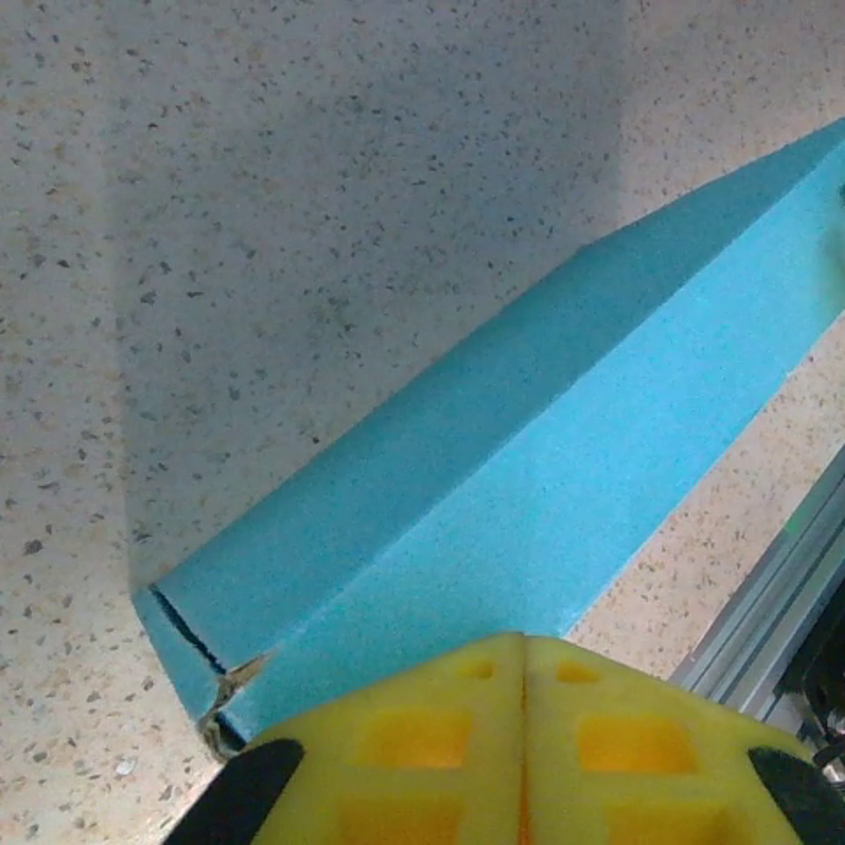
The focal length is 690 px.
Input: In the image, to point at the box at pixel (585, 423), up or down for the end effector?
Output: Up, toward the box at pixel (585, 423).
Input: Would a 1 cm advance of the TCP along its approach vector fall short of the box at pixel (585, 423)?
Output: yes
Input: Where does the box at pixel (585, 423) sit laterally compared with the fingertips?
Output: I'd say 0.9 cm right.
